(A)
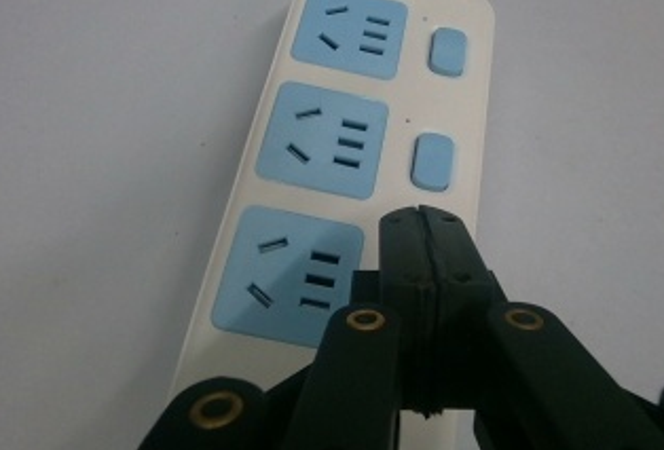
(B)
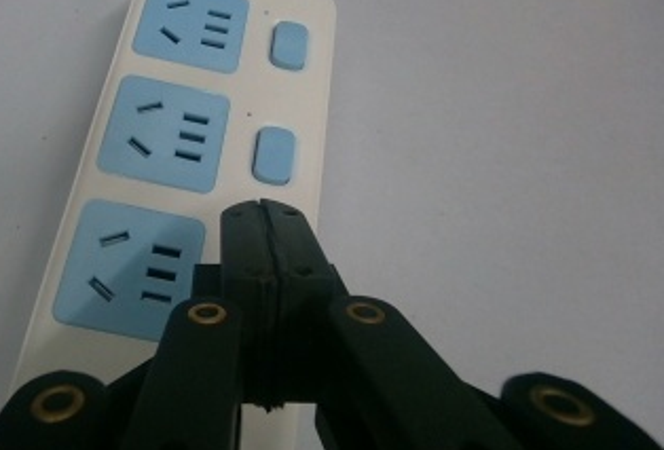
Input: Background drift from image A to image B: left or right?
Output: left
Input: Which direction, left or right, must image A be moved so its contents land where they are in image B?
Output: left
